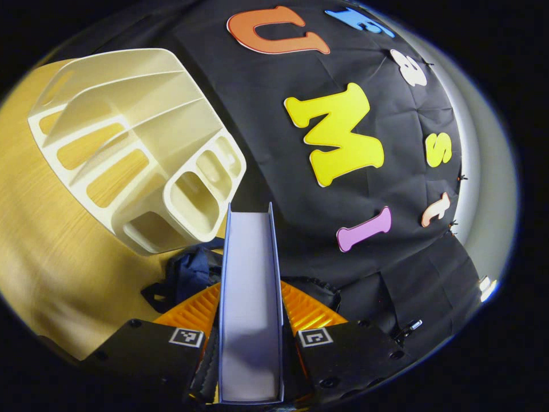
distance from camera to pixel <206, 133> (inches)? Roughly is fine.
about 12 inches

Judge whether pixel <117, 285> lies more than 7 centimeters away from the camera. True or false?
true

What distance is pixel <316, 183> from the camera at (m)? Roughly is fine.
about 0.62 meters

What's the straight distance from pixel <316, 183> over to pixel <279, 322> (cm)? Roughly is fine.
about 58 centimeters

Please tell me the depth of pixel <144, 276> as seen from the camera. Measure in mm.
about 213 millimeters

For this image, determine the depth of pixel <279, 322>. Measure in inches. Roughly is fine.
about 3 inches

